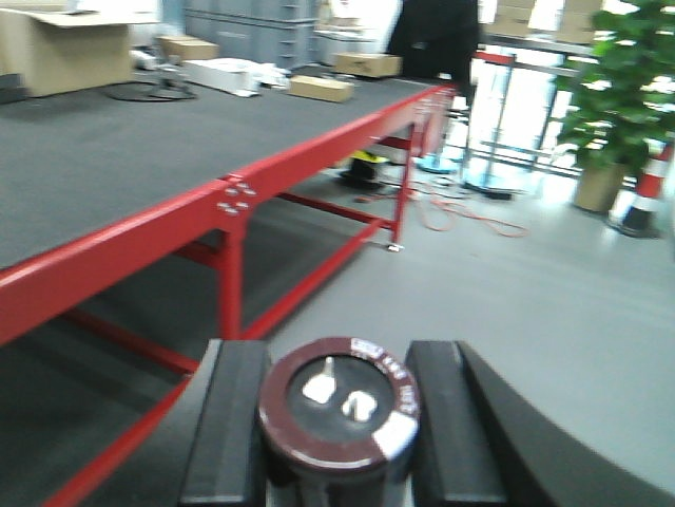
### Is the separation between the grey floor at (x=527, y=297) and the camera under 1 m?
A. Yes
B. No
B.

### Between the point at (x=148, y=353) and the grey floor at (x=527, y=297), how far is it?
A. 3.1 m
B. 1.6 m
B.

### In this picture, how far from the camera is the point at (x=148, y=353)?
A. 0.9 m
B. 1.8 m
B.

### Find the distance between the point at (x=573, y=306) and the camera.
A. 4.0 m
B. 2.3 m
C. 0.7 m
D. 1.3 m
B.

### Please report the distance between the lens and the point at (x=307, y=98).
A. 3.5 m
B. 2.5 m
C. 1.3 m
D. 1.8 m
D.

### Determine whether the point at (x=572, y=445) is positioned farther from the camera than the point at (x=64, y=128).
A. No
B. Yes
A.

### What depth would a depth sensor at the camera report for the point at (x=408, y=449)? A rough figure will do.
0.1 m

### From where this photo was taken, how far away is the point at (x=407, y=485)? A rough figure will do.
0.1 m

